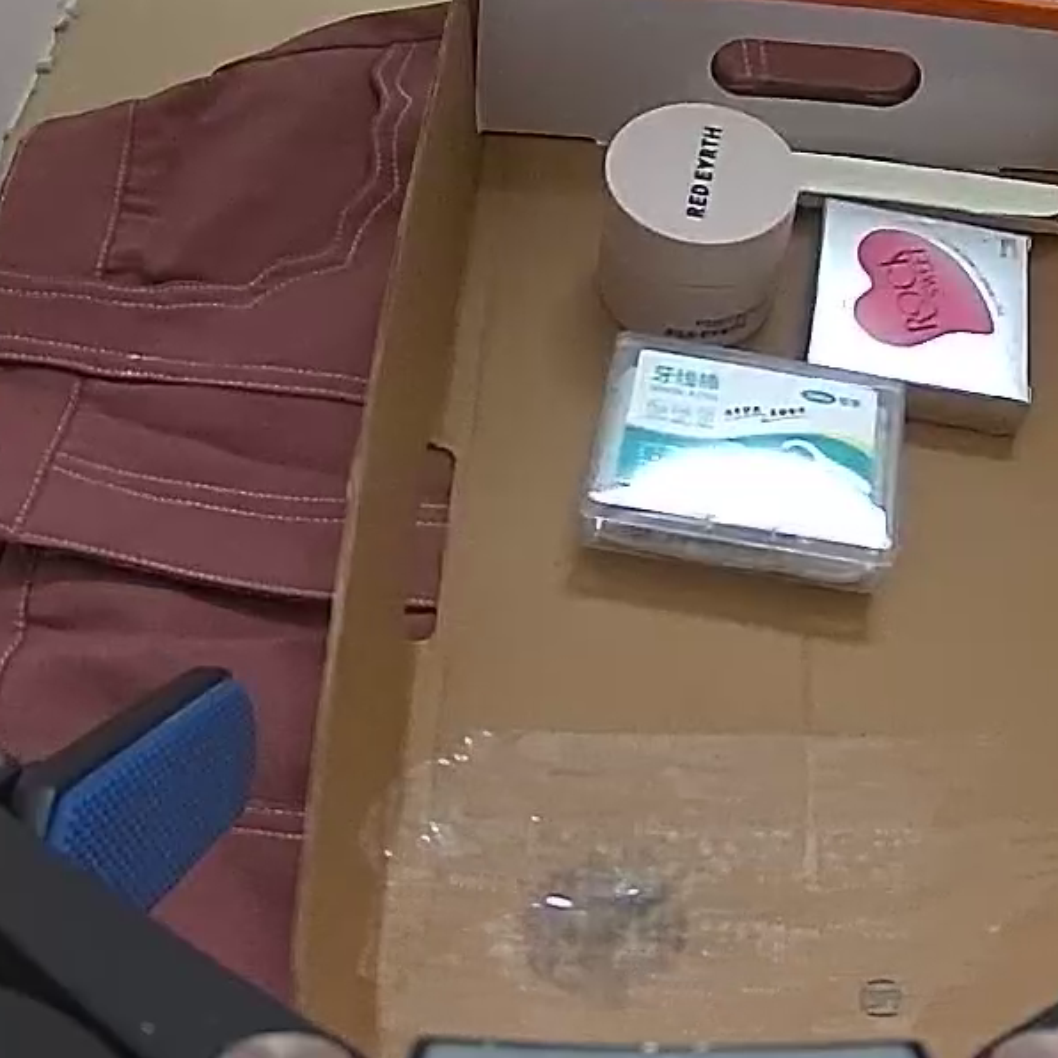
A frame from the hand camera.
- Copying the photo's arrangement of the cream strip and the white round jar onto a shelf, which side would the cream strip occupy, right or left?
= right
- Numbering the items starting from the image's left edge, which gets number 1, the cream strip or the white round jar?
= the white round jar
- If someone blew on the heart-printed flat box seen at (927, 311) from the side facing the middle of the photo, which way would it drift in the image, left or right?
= right
